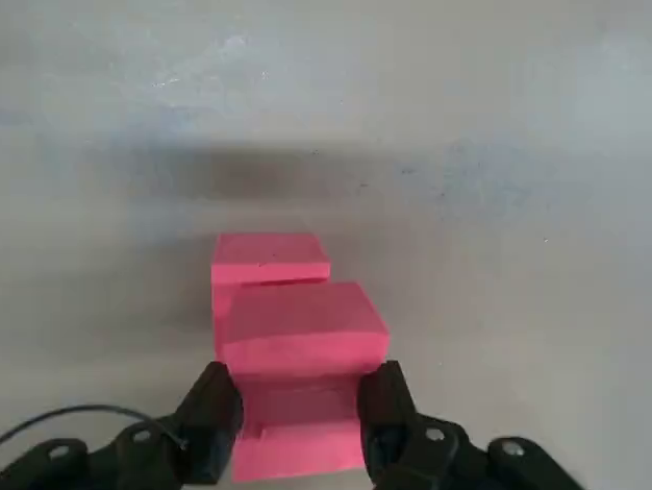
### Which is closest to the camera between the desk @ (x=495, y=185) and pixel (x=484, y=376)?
the desk @ (x=495, y=185)

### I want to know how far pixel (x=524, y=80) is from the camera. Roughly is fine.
roughly 0.27 m

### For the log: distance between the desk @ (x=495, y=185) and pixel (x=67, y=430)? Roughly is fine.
roughly 0.34 m

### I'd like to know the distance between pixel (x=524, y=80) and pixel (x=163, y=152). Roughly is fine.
roughly 0.24 m

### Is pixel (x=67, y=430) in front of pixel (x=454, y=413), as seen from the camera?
yes

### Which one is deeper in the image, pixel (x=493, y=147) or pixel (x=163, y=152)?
pixel (x=493, y=147)

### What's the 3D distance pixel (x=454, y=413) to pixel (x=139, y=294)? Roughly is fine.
roughly 0.27 m

